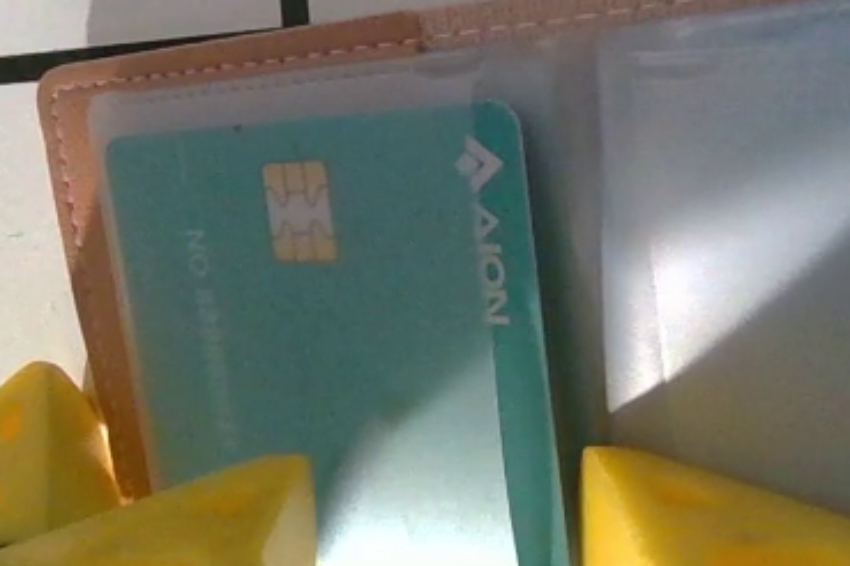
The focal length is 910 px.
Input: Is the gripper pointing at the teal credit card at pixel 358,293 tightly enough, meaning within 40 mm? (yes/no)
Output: Yes
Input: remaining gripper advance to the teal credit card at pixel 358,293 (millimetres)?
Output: 11
